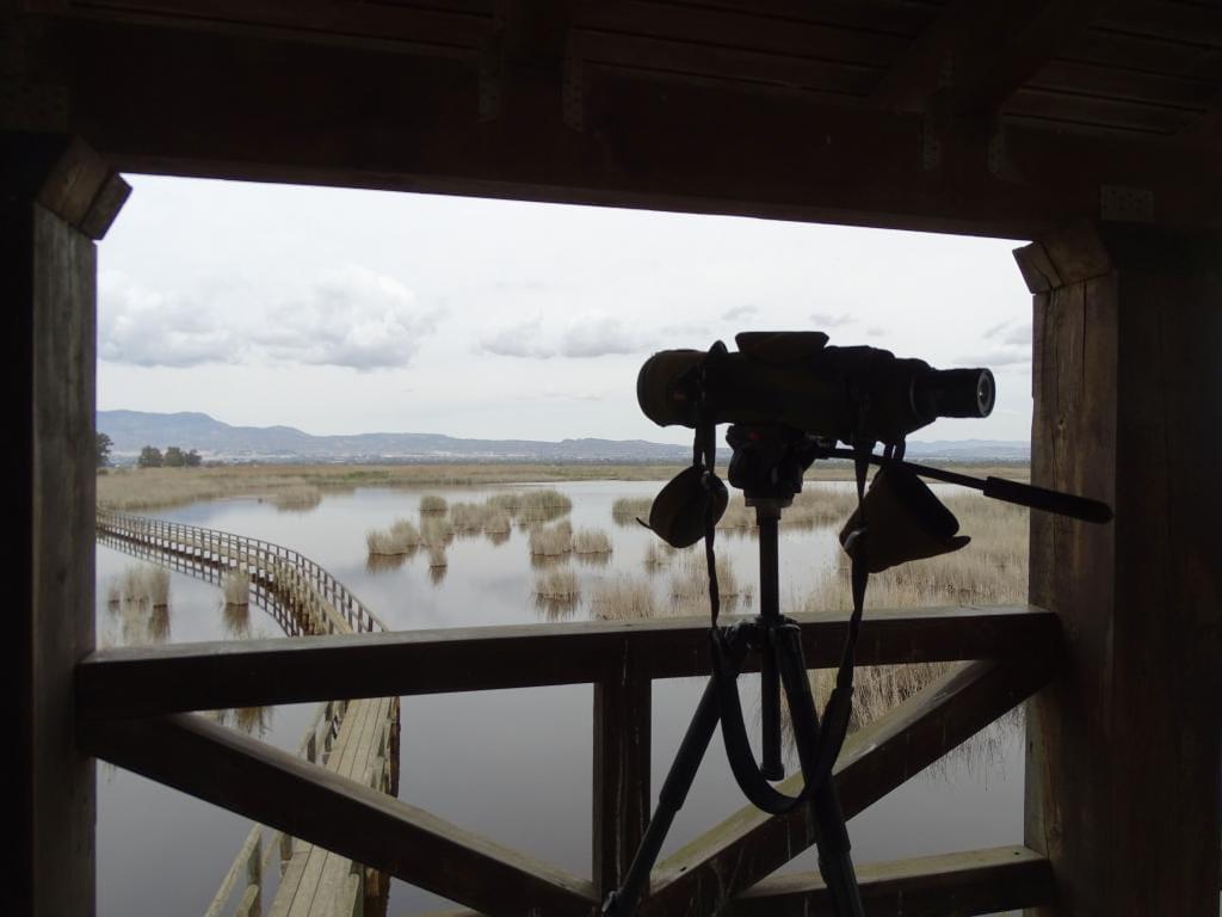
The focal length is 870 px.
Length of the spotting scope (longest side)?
385 mm
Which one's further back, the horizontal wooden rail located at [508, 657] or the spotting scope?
the horizontal wooden rail
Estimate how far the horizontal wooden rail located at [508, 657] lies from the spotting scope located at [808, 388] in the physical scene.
645 mm
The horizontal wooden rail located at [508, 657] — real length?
1460 mm
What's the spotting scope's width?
108 mm
